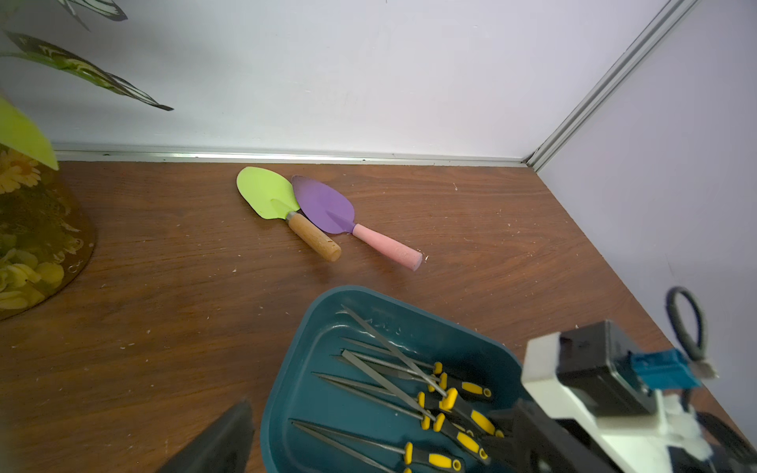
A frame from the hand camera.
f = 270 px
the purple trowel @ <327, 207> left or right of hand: left
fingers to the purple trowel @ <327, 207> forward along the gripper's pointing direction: 0.311 meters
